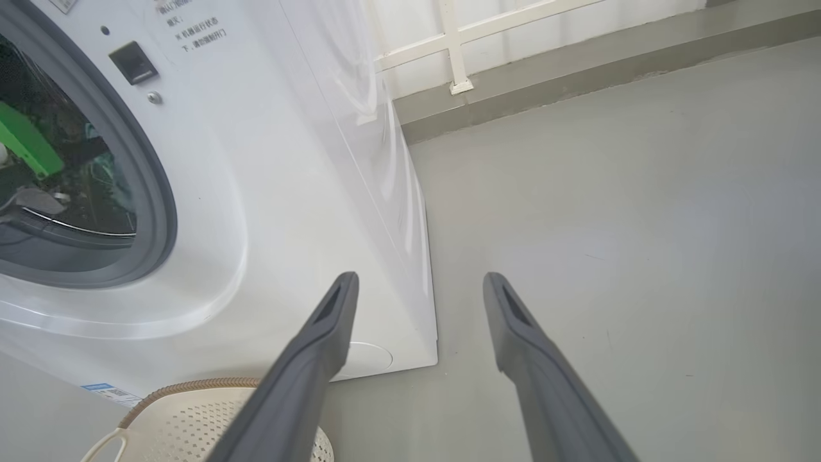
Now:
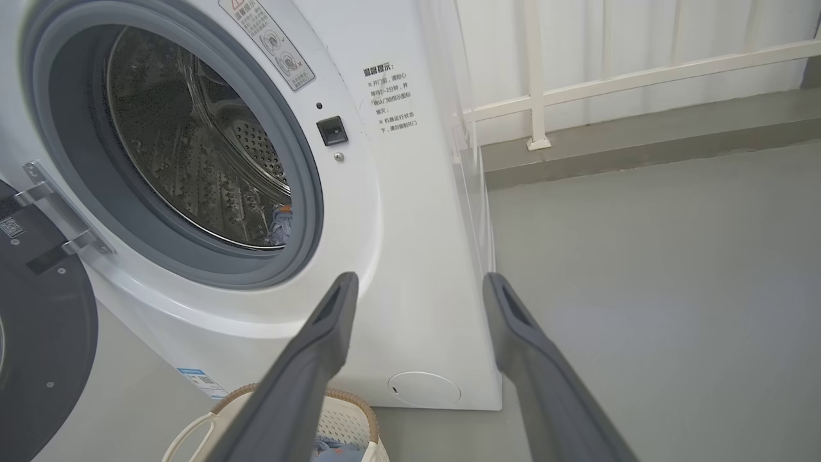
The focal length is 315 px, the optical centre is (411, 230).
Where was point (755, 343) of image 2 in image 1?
[674, 257]
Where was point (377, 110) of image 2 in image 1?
[168, 21]
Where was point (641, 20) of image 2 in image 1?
out of view
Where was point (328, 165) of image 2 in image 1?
[145, 112]
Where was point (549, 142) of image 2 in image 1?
[471, 84]
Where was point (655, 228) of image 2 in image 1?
[577, 159]
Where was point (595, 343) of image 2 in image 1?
[525, 281]
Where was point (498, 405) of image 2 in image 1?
[432, 360]
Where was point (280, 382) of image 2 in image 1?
on the gripper
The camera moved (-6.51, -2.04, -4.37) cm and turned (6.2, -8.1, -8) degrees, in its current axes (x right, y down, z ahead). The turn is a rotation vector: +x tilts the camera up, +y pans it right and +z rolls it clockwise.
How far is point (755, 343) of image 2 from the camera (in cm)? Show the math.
In image 1: (674, 257)
Lens distortion: too large to triangulate
Depth by eye ~ 43.4 cm
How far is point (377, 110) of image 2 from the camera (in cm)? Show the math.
In image 1: (168, 21)
Lens distortion: too large to triangulate
Depth by eye ~ 23.0 cm
